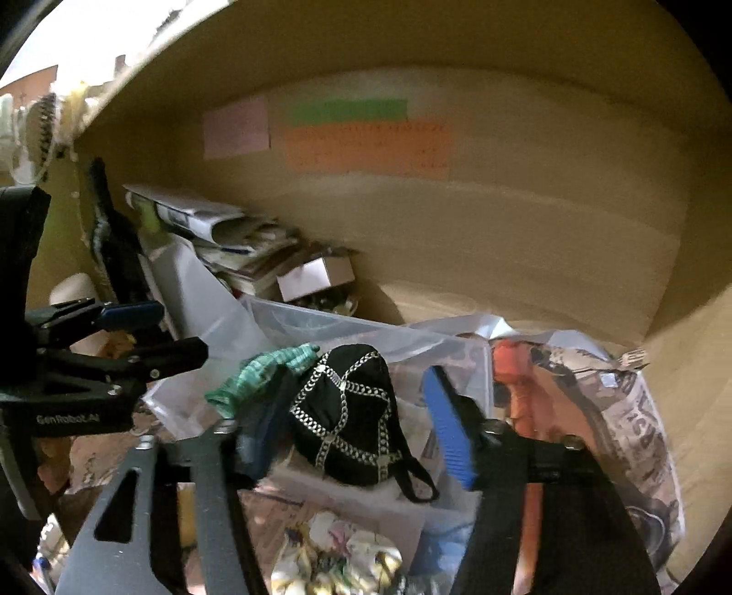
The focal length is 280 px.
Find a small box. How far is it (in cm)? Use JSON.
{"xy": [321, 273], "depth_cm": 31.8}
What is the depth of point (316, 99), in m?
0.275
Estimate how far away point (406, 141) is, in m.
0.269
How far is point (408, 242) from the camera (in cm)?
33.3
